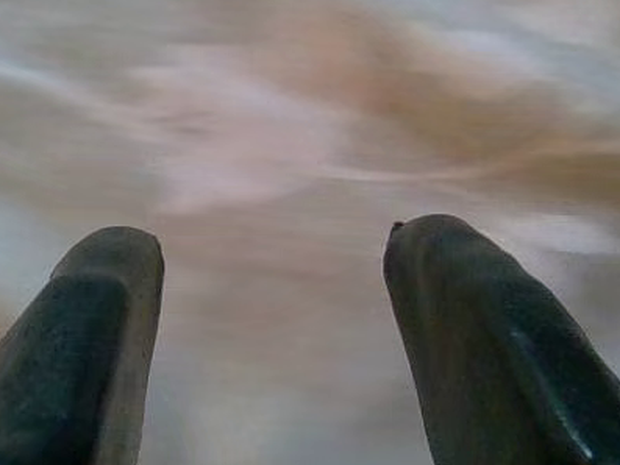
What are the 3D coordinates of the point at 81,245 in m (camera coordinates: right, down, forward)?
(-0.031, 0.002, 0.085)

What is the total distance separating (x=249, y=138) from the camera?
14.9 centimetres

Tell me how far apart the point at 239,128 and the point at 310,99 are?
18 mm

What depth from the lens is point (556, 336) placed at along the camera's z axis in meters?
0.066

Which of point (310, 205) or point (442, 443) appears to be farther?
point (310, 205)

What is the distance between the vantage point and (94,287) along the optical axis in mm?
71

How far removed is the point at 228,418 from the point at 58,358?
75mm

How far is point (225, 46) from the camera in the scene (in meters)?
0.154

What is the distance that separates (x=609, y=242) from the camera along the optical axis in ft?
0.472

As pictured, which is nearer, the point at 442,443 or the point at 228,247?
the point at 442,443

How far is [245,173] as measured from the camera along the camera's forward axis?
147mm

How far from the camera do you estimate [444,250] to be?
86 mm

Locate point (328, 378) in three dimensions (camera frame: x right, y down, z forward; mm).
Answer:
(4, 30, 130)

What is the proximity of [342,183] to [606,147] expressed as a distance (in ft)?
0.196

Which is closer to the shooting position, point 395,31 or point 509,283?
point 509,283

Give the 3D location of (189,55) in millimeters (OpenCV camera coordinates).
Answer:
(-30, -44, 153)

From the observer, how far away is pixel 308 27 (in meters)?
0.154

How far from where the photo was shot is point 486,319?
7.0 cm

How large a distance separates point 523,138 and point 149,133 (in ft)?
0.288

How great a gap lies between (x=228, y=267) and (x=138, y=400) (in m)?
0.064
